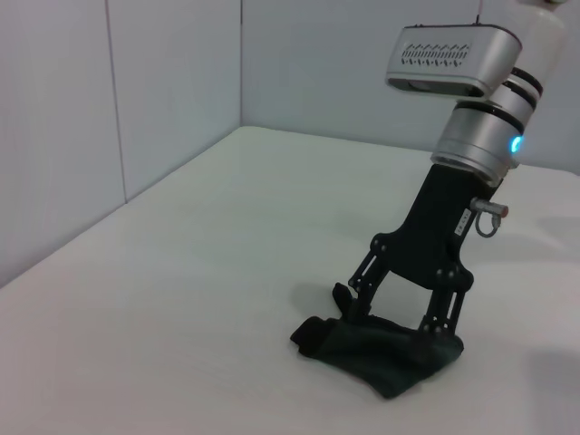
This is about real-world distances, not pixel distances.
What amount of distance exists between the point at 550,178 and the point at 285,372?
621mm

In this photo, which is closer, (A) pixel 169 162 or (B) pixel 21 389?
(B) pixel 21 389

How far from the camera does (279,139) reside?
0.992 meters

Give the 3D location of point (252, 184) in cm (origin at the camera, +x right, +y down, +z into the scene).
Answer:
(-4.6, -5.2, 81.0)

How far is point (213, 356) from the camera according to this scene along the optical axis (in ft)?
1.574

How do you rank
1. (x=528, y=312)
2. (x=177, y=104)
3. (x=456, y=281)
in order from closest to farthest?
1. (x=456, y=281)
2. (x=528, y=312)
3. (x=177, y=104)

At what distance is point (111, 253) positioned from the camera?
62.2 cm

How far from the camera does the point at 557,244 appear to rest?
692mm

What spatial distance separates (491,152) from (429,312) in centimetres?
13.2

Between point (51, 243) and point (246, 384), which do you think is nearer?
point (246, 384)

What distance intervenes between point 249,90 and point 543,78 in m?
0.658

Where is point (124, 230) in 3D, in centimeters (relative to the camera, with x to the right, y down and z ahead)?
(-19.2, 1.3, 66.8)

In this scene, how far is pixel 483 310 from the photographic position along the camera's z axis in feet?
1.837

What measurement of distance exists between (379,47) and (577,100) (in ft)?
1.042

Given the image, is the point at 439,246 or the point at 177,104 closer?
the point at 439,246

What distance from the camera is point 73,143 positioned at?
0.616m

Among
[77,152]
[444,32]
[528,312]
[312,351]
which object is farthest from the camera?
[77,152]

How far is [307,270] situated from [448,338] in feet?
0.603

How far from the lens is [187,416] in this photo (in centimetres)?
41.9

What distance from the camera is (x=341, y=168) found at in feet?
2.898

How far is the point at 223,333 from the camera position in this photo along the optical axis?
50.6cm

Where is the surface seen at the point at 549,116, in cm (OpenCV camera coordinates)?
(42.2, -16.5, 88.7)

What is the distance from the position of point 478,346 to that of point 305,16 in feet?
2.064
